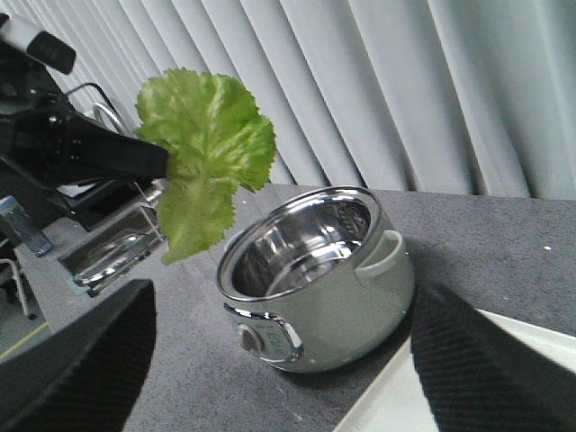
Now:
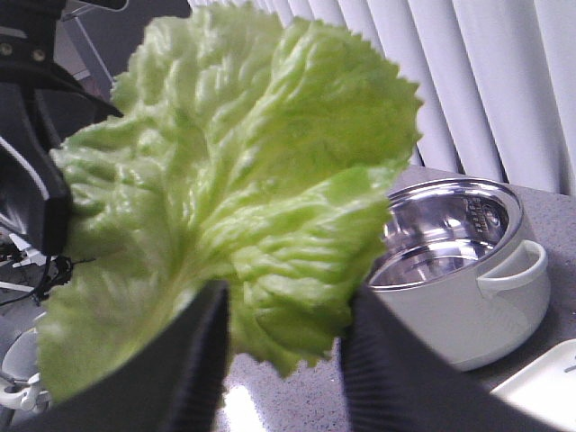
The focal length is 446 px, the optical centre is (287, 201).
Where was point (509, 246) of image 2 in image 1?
[374, 237]
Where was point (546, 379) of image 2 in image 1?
hidden
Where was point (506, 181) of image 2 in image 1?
[365, 187]
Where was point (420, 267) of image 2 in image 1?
[308, 274]
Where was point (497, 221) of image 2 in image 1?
[362, 220]
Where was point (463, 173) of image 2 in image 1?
[329, 185]
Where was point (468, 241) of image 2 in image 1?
[343, 243]
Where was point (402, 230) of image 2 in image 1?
[287, 244]
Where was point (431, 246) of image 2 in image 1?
[313, 253]
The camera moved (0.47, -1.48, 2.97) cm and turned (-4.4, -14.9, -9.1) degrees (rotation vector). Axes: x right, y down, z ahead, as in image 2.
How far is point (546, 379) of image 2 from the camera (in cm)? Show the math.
Same point in image 1: hidden, so can't triangulate
Estimated depth ≈ 44.7 cm
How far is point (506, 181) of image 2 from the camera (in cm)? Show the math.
Same point in image 1: (365, 187)
Lens distortion: small
Without the rotation = (365, 187) rotated by (4.4, 14.9, 9.1) degrees = (498, 173)
Parallax in x = 498 - 506 = -8 px, too small to triangulate
Estimated depth ≈ 84.4 cm
